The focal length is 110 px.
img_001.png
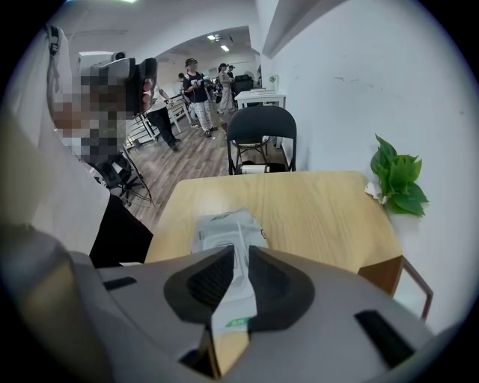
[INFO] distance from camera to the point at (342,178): 26.5cm.
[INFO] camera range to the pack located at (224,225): 18.6cm.
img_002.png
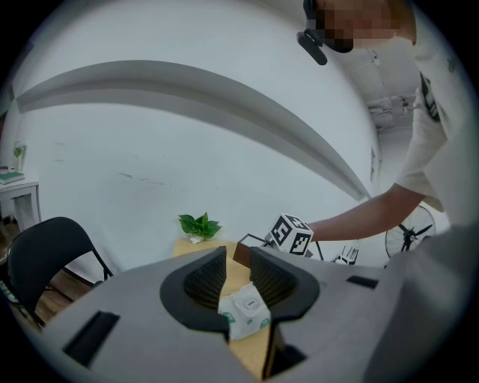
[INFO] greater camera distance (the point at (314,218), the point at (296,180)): The point at (314,218).
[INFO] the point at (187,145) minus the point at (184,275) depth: 44.3cm.
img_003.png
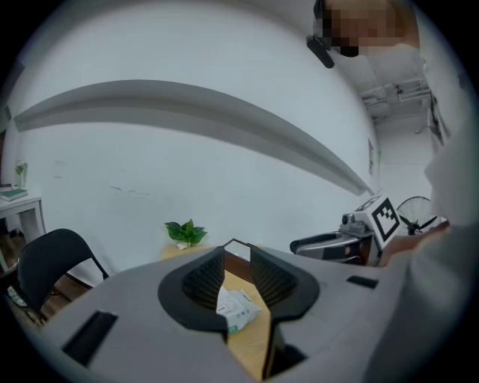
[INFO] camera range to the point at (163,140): 48.8cm.
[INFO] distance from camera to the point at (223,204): 62.5cm.
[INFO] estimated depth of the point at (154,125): 46.0cm.
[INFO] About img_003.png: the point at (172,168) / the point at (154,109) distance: 35.2cm.
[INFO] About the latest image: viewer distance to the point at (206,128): 55.0cm.
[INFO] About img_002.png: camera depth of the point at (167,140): 46.4cm.
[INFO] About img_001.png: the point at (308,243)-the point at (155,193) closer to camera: The point at (308,243).
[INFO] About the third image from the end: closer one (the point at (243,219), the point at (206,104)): The point at (243,219).
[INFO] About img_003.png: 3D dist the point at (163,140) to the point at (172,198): 30.8cm.
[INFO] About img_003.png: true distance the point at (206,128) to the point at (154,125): 28.0cm.
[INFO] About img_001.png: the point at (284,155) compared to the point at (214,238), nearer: The point at (214,238).
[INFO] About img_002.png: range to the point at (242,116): 56.9cm.
